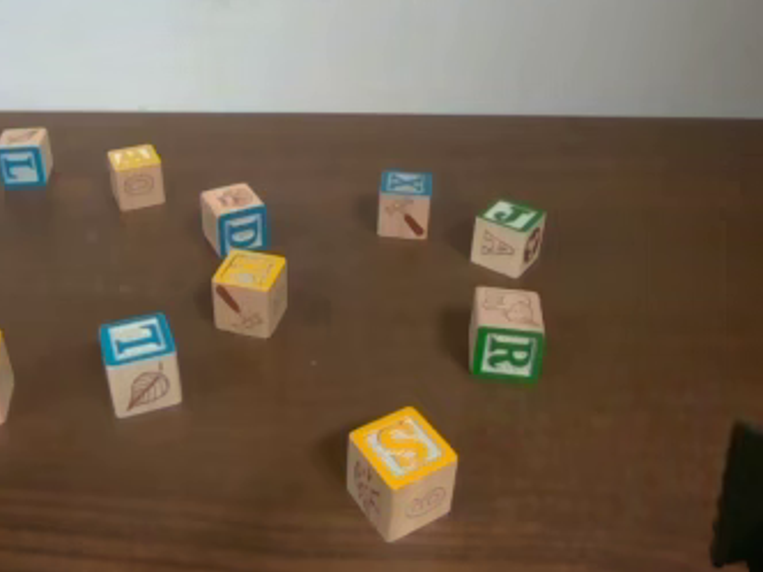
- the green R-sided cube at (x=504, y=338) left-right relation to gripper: right
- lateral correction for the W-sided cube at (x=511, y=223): right
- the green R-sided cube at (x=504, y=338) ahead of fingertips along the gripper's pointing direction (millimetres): 208
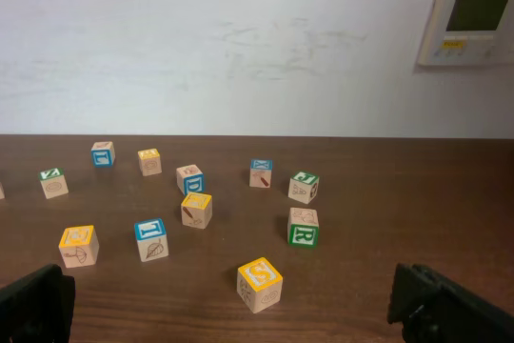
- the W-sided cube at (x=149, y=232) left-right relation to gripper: left
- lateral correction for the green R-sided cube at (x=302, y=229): right
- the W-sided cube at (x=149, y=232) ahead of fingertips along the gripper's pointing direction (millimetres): 194
